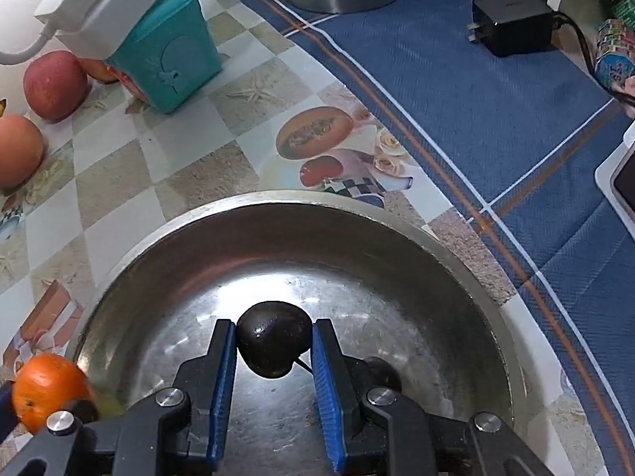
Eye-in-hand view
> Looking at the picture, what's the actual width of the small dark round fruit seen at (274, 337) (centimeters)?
2.4 centimetres
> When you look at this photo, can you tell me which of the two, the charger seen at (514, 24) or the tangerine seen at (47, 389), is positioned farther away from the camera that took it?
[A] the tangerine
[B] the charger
B
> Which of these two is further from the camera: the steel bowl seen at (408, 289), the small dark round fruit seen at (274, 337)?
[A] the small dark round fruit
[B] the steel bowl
B
